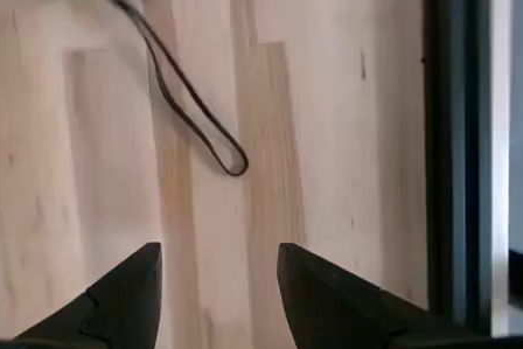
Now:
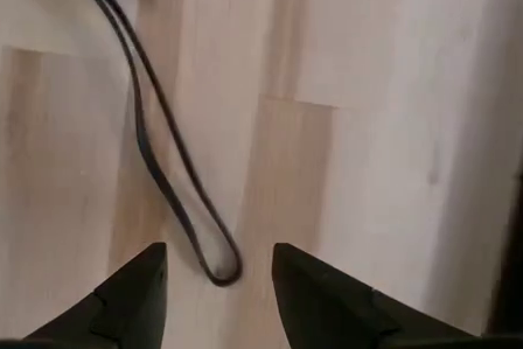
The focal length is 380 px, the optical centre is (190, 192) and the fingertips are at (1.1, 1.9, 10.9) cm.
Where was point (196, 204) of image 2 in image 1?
[209, 127]
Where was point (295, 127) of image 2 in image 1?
[262, 63]
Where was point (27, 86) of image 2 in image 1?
[81, 76]
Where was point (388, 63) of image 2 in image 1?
[312, 3]
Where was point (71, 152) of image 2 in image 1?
[119, 111]
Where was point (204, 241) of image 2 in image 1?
[220, 150]
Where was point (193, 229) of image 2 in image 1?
[210, 144]
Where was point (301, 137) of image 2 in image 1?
[267, 67]
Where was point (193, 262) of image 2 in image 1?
[215, 166]
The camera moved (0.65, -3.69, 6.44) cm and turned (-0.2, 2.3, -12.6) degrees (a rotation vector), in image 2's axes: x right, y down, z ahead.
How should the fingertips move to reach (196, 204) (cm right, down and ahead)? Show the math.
In image 1: (209, 127)
Lens distortion: small
With the camera's turn undone = (209, 127) rotated by (0.2, -2.3, 12.6) degrees = (208, 130)
Parallax in y = 130 - 204 = -74 px
Pixels from centre = 130 - 192 = -62 px
Depth = (focal length * move down - pixels from centre * move ahead) / parallax = (380 * (-3.69) - (-62) * 6.44) / (-74) = (-1402.2 - (-399.28)) / (-74) = -1002.92 / (-74) = 13.6 cm
Right of the camera = (x - centre x) * depth / focal length = (196 - 190) * 13.6 / 380 = 0.2 cm
Down from the camera = (y - centre y) * depth / focal length = (204 - 192) * 13.6 / 380 = 0.4 cm
From the fingertips = (right, down, depth) - fingertips = (0.2, 0.4, 13.6) - (1.1, 1.9, 10.9) = (-0.9, -1.5, 2.7) cm
Would closing now pinch that exact spot? no
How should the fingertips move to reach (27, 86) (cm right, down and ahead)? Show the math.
In image 1: (81, 76)
Lens distortion: small
With the camera's turn undone = (81, 76) rotated by (0.2, -2.3, 12.6) degrees = (93, 50)
Parallax in x = 93 - 27 = 66 px
Pixels from centre = 93 - 190 = -97 px
Depth = (focal length * move right - pixels from centre * move ahead) / parallax = (380 * 0.65 - (-97) * 6.44) / 66 = (247 - (-624.68)) / 66 = 871.68 / 66 = 13.2 cm
Right of the camera = (x - centre x) * depth / focal length = (27 - 190) * 13.2 / 380 = -5.7 cm
Down from the camera = (y - centre y) * depth / focal length = (86 - 192) * 13.2 / 380 = -3.7 cm
From the fingertips = (right, down, depth) - fingertips = (-5.7, -3.7, 13.2) - (1.1, 1.9, 10.9) = (-6.8, -5.6, 2.3) cm
Would closing now pinch that exact spot? no
